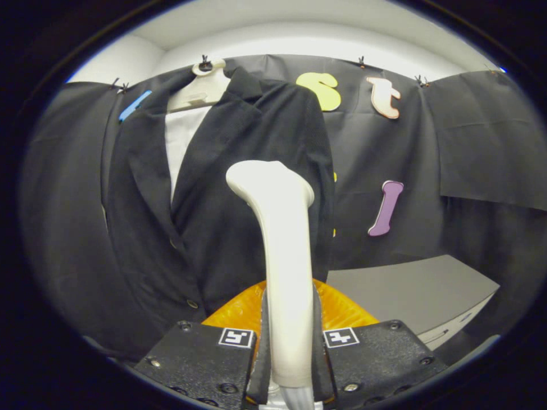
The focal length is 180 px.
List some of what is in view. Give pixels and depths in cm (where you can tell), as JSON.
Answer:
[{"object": "pale plastic hanger", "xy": [203, 88]}, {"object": "flat grey table", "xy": [413, 290], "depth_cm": 29.3}]

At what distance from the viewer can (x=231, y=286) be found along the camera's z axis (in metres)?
0.231

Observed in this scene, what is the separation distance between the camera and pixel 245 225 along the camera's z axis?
0.241 metres

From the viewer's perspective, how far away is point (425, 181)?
652 millimetres

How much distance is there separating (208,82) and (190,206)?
0.263m

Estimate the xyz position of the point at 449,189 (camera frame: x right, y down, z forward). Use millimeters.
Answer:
(809, -87, 546)

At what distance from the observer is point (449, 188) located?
0.543 m

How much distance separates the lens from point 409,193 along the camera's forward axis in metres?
0.692

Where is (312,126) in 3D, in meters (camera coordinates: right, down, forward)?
(0.057, -0.139, 0.253)

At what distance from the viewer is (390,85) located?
584 millimetres

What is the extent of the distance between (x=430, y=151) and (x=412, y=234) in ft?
1.631

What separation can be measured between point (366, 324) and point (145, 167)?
0.313 meters

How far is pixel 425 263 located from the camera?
40.4 centimetres

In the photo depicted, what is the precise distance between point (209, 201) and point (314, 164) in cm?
15.3

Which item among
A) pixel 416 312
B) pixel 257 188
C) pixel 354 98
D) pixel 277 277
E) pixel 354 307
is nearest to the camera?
pixel 354 307

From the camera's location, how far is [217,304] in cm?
23.0

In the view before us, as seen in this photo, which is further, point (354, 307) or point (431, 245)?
point (431, 245)

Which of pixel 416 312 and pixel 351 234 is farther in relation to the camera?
pixel 351 234
